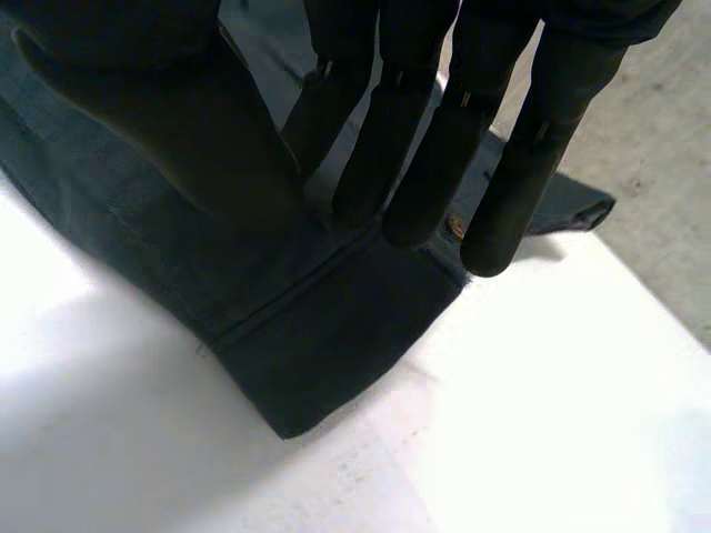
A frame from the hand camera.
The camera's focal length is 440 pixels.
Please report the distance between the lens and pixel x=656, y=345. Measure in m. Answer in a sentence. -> Looking through the camera, pixel x=656, y=345 is about 0.429 metres away.
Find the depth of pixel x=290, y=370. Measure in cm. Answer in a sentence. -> The distance between the lens and pixel x=290, y=370 is 15.1 centimetres.
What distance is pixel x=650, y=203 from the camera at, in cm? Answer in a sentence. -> From where the picture was taken, pixel x=650, y=203 is about 55.2 centimetres away.
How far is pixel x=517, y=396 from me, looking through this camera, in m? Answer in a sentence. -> From the lens, pixel x=517, y=396 is about 0.236 metres away.
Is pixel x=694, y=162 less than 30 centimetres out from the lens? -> No
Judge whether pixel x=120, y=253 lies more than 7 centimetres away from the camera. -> Yes
